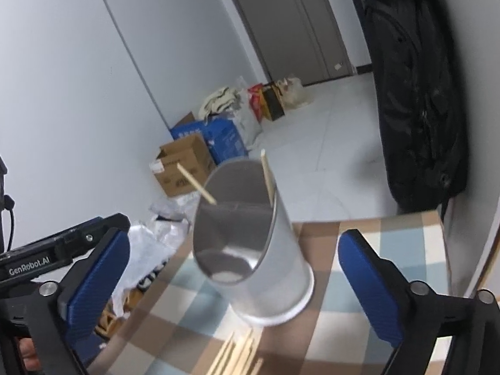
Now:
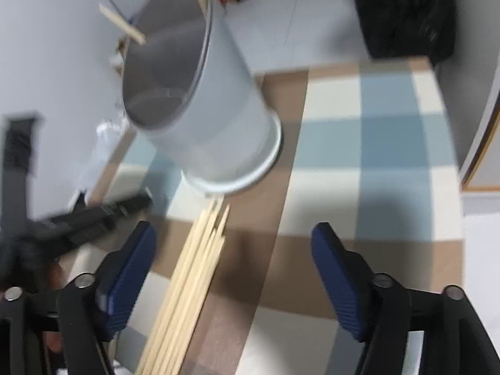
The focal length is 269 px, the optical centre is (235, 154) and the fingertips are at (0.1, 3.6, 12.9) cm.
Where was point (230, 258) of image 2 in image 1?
[266, 374]
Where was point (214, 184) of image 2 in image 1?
[257, 318]
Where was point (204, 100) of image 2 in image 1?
[264, 269]
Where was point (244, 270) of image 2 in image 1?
out of view
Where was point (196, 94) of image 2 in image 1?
[259, 267]
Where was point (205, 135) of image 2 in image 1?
[260, 289]
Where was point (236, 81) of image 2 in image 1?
[287, 250]
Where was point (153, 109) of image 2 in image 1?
[220, 264]
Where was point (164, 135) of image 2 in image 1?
[227, 287]
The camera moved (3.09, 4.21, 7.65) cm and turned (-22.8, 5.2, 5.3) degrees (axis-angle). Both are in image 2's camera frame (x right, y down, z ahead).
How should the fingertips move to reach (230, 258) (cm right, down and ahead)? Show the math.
Same point in image 1: (266, 374)
Lens distortion: too large to triangulate
Depth by eye ≈ 21.7 cm
Right of the camera ≈ -0.4 cm
Down from the camera ≈ 8.8 cm
From the fingertips = (right, down, depth) − fingertips = (-0.4, 8.8, 21.7) − (0.1, 3.6, 12.9) = (-0.5, 5.2, 8.8) cm
Would the fingertips close on that exact spot? no
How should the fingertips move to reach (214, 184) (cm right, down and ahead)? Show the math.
Same point in image 1: (257, 318)
Lens distortion: too large to triangulate
Depth by eye ≈ 25.3 cm
Right of the camera = (x − centre x) × depth ÷ focal length = (214 − 235) × 25.3 ÷ 269 = -2.0 cm
Down from the camera = (y − centre y) × depth ÷ focal length = (184 − 154) × 25.3 ÷ 269 = 2.8 cm
From the fingertips = (right, down, depth) − fingertips = (-2.0, 2.8, 25.3) − (0.1, 3.6, 12.9) = (-2.1, -0.8, 12.4) cm
Would the fingertips close on that exact spot? no
